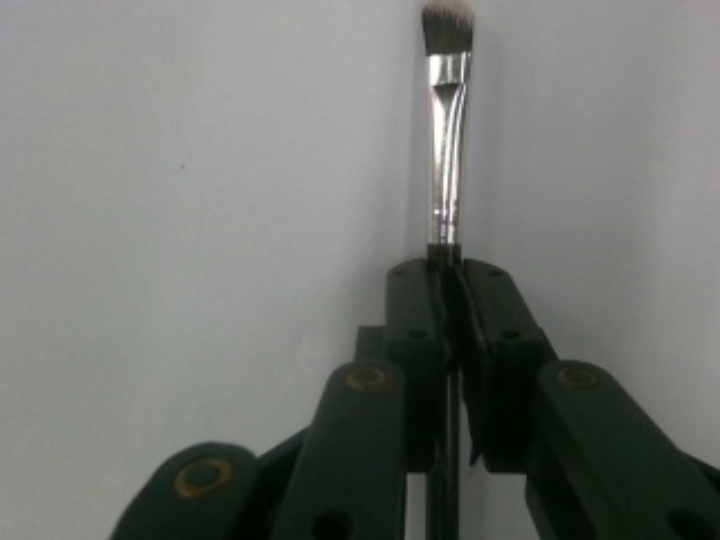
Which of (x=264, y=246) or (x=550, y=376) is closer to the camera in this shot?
(x=550, y=376)

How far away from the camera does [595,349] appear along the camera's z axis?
109mm

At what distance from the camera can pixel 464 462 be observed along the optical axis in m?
0.097

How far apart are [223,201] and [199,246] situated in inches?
0.44

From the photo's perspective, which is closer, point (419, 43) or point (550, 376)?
point (550, 376)

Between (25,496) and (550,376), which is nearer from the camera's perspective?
(550,376)

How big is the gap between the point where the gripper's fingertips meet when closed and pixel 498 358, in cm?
4.4

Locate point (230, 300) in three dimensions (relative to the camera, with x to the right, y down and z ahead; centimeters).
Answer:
(-2.8, 0.7, 11.0)

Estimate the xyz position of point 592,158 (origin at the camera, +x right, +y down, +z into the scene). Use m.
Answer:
(0.053, -0.025, 0.107)

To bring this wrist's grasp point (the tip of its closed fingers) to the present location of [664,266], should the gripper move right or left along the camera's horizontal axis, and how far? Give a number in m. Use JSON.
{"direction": "right", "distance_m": 0.052}

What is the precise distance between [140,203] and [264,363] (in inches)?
1.73

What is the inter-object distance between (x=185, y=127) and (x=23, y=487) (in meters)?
0.086

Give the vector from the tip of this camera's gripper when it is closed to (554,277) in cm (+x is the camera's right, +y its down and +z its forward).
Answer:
(2.6, -0.6, -0.4)

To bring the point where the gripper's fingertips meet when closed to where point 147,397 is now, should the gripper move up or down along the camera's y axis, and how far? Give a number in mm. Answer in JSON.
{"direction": "down", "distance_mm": 20}

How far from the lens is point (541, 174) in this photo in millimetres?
108

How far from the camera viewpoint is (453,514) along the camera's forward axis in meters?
0.095

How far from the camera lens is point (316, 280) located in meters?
0.109

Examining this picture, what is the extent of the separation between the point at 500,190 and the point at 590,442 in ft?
0.221

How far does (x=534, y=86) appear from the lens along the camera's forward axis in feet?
0.351

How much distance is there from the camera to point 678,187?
0.107 m

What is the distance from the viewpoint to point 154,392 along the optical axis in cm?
11.1

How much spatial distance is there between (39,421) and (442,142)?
0.106 metres

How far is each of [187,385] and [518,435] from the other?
0.073m

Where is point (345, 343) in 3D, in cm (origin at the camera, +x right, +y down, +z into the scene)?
(-0.3, 1.6, 10.9)

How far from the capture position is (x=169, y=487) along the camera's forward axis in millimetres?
54
